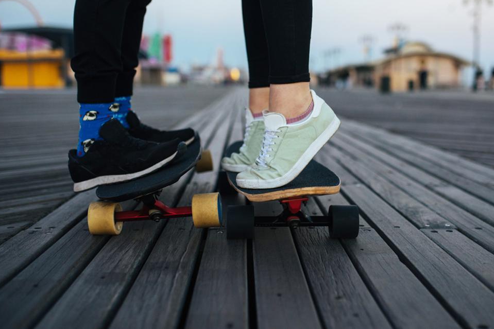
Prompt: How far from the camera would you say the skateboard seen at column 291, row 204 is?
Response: Judging by eye, the skateboard seen at column 291, row 204 is 1101 mm from the camera.

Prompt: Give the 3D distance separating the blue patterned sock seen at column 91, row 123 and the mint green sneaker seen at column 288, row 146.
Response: The segment joining the blue patterned sock seen at column 91, row 123 and the mint green sneaker seen at column 288, row 146 has a length of 390 mm.

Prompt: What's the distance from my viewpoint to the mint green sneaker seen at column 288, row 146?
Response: From the viewpoint of this photo, the mint green sneaker seen at column 288, row 146 is 1098 mm away.

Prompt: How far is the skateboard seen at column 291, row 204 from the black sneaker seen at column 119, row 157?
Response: A string stretched from the skateboard seen at column 291, row 204 to the black sneaker seen at column 119, row 157 would measure 348 mm.

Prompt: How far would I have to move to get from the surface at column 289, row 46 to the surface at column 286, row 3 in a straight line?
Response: The 3D distance between the surface at column 289, row 46 and the surface at column 286, row 3 comes to 79 mm.

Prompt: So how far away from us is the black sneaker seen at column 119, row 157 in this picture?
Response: The scene depth at the black sneaker seen at column 119, row 157 is 1133 mm.

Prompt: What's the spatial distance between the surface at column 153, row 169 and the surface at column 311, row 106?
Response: Between the surface at column 153, row 169 and the surface at column 311, row 106, the distance is 336 mm.

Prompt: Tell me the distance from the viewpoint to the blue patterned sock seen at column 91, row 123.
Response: The blue patterned sock seen at column 91, row 123 sits 1140 mm from the camera.

